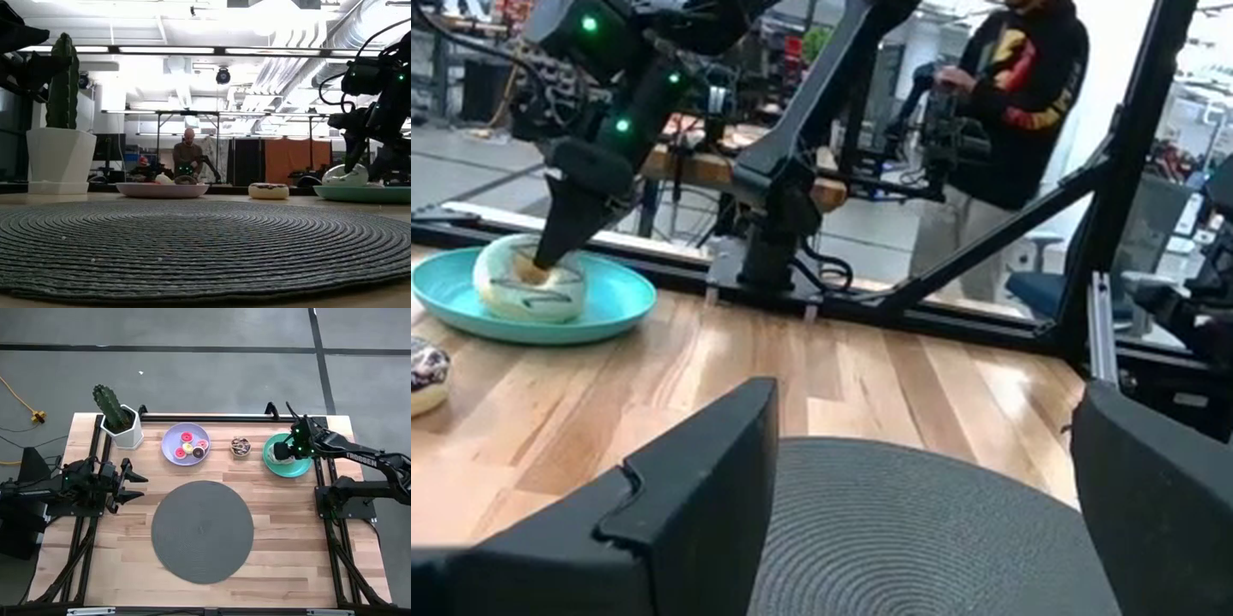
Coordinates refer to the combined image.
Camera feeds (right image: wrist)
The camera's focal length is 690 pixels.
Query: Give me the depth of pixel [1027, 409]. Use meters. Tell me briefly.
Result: The z-distance from the camera to pixel [1027, 409] is 0.640 m.
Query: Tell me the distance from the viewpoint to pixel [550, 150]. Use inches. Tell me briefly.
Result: The camera is separated from pixel [550, 150] by 20.3 in.
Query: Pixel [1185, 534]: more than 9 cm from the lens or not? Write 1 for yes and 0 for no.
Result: 0
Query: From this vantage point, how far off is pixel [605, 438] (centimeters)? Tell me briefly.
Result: Looking through the camera, pixel [605, 438] is about 46.6 cm away.
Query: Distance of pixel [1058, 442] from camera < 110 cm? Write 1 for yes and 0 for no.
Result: 1
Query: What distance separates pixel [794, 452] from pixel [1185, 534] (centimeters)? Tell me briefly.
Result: The distance of pixel [794, 452] from pixel [1185, 534] is about 42.6 cm.
